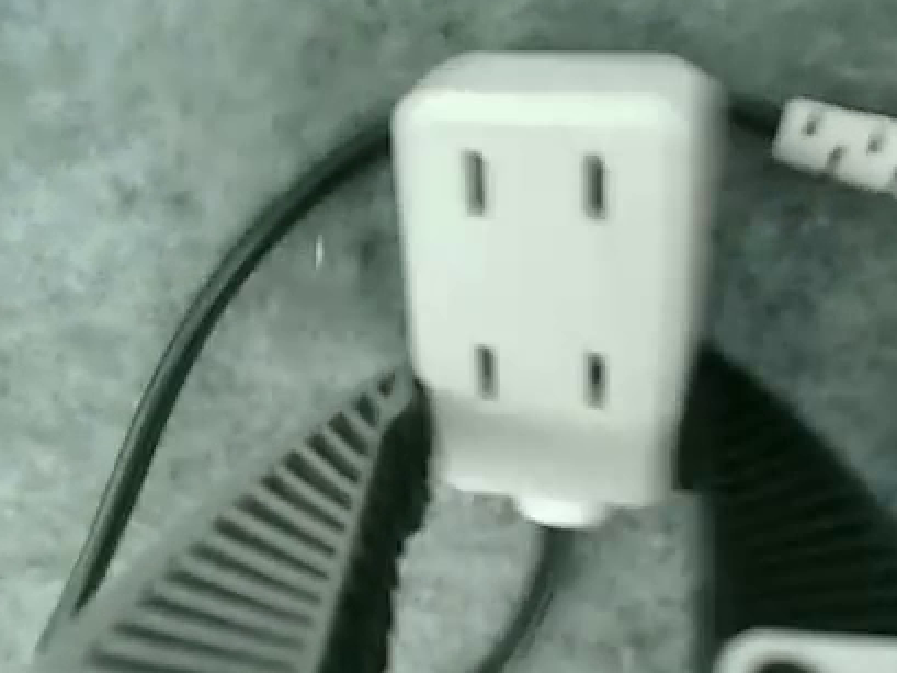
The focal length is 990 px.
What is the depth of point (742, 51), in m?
0.12
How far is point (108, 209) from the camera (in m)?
0.12
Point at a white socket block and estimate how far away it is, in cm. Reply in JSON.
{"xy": [555, 172], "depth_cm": 9.8}
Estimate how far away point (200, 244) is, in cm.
12.5
